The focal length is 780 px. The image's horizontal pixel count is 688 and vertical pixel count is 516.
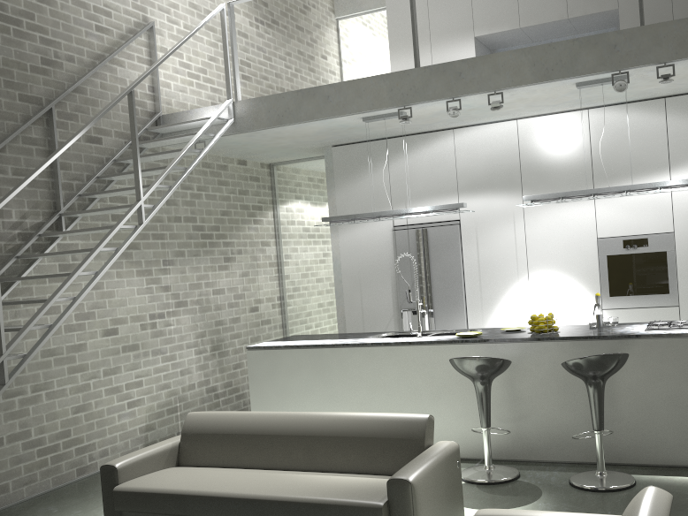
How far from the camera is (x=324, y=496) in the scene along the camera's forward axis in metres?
4.20

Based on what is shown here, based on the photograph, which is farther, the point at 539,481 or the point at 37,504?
the point at 37,504

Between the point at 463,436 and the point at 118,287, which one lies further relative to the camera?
the point at 118,287

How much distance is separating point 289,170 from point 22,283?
4.19m

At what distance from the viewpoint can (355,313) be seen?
8766 millimetres

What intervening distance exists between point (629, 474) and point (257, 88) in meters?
6.49

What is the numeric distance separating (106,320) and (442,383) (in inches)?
122

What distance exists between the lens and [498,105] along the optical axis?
6.50 meters

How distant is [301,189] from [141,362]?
323 cm

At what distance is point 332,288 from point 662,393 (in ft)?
15.5

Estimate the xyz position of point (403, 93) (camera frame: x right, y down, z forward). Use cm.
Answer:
(52, -143, 686)

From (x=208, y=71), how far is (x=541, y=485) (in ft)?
19.1

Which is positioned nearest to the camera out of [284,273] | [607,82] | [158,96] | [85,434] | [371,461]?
[371,461]

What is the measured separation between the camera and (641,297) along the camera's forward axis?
24.4 ft

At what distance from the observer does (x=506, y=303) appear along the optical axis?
26.3 feet

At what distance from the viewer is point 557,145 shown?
306 inches

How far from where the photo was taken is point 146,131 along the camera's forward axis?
7.85 metres

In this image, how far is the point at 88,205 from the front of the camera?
22.9 feet

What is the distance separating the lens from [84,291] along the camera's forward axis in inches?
224

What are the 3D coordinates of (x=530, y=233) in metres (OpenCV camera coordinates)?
(1.88, -0.25, 7.90)

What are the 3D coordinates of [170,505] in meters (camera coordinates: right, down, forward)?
(-1.02, 1.45, 4.57)

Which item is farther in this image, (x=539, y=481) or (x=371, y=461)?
(x=539, y=481)

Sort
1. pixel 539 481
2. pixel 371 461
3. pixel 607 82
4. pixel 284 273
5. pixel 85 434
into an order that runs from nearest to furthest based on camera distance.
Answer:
pixel 371 461 → pixel 539 481 → pixel 607 82 → pixel 85 434 → pixel 284 273
